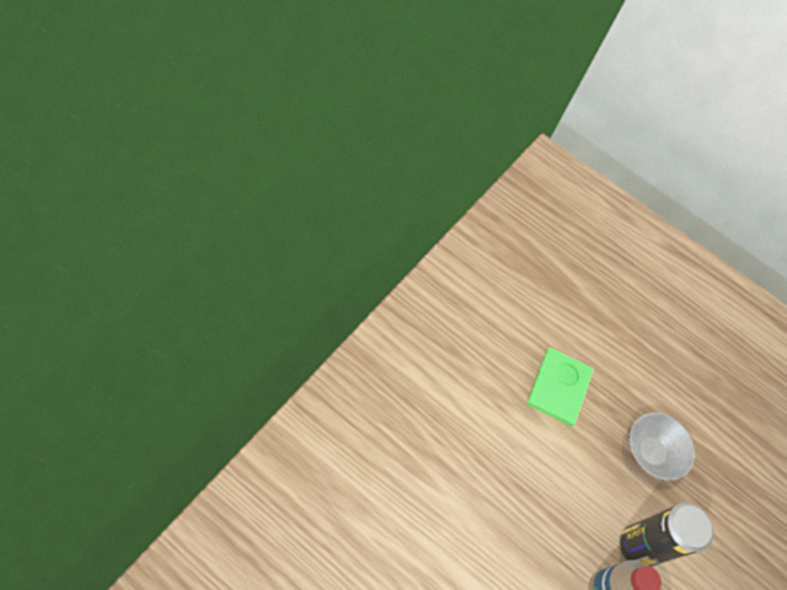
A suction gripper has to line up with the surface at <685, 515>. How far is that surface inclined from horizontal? About 0 deg.
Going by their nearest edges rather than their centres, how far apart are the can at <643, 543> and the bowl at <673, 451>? About 2.3 inches.
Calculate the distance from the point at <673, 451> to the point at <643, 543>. About 6.6 inches.
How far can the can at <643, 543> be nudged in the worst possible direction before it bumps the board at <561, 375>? About 5.5 inches.
